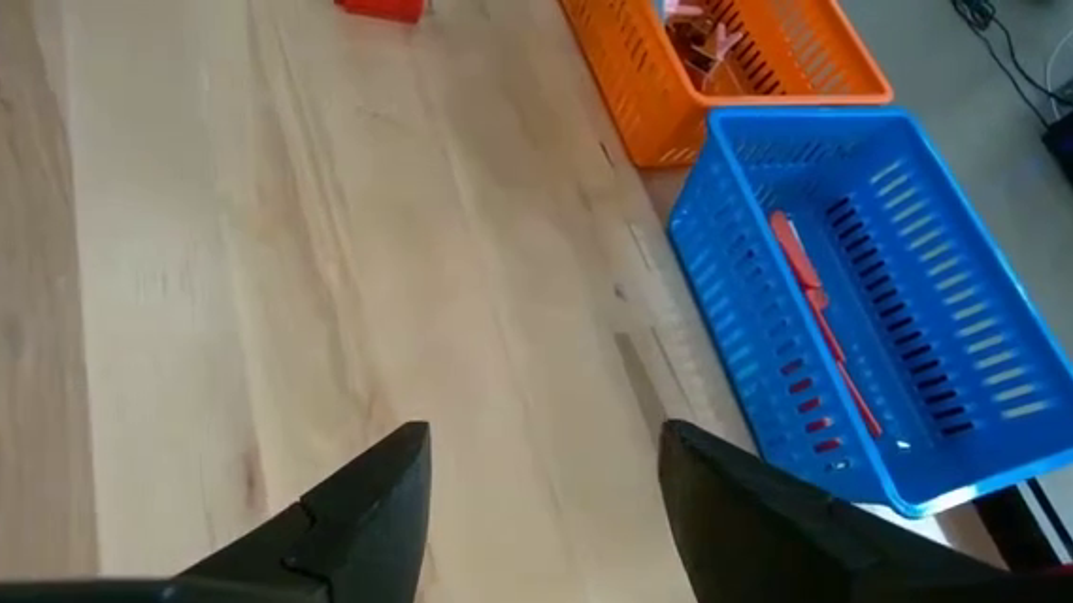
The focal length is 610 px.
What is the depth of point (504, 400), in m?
0.217
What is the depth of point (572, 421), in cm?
22.1
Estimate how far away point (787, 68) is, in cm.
30.3
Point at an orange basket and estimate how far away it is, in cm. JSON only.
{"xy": [800, 63], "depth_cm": 29.7}
